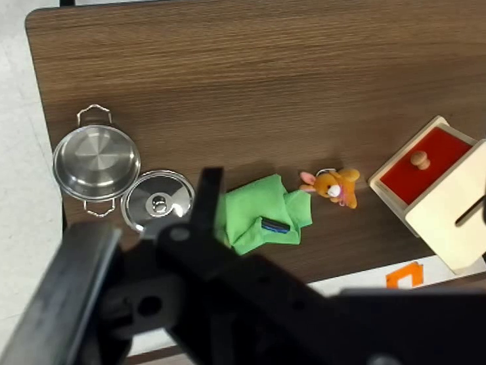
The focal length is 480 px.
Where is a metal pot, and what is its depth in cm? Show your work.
Position in the image: (96, 162)
Edge pixels: (65, 136), (130, 185)
Size in the image = √((130 − 65)² + (185 − 136)²) = 81 px
Real size ≈ 9.9 cm
Depth = focal length × real size ÷ size in the image = 480 × 9.9 ÷ 81 = 58.7 cm
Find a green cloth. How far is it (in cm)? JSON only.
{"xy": [263, 212], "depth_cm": 66.1}
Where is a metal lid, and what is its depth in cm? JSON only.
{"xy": [158, 200], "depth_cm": 64.5}
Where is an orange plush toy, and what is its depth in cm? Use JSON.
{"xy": [334, 185], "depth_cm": 67.7}
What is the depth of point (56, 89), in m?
0.569
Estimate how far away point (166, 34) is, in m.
0.580
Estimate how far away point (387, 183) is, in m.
0.698
